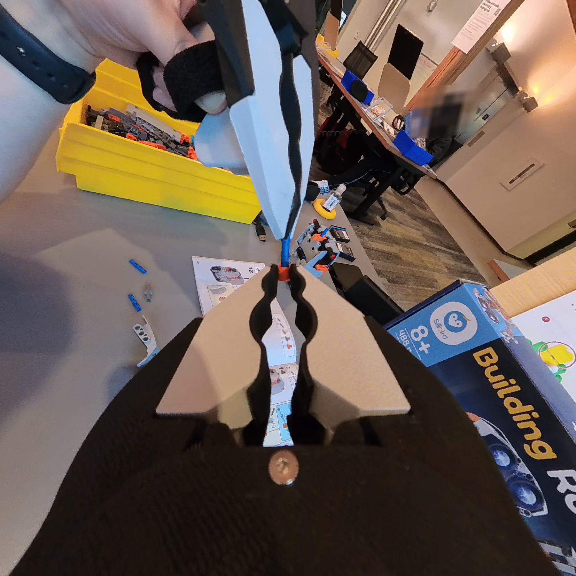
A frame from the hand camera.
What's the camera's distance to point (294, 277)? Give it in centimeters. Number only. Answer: 12.4
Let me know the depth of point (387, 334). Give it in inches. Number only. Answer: 3.4
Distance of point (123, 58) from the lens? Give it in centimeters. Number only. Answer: 16.4
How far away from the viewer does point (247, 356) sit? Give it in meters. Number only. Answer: 0.079
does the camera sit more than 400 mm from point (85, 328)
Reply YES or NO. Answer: NO
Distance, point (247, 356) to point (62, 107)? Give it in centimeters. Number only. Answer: 23.6
